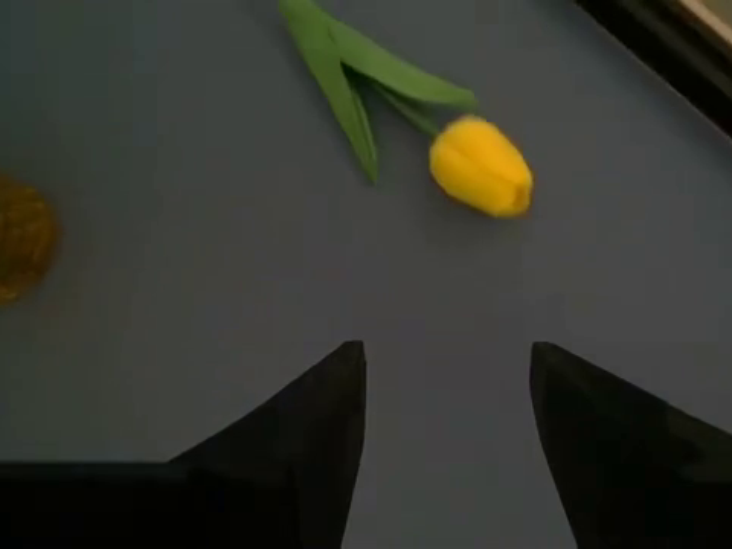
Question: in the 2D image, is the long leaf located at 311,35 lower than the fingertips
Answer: No.

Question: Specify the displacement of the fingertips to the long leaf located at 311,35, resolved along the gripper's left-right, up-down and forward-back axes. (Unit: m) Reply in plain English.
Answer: In the end effector's own frame, reaching the long leaf located at 311,35 takes a move of 0.055 m to the left, 0.080 m up and 0.157 m forward.

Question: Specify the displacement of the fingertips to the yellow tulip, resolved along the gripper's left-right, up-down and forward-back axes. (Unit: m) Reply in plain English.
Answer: In the end effector's own frame, reaching the yellow tulip takes a move of 0.019 m to the right, 0.025 m up and 0.105 m forward.

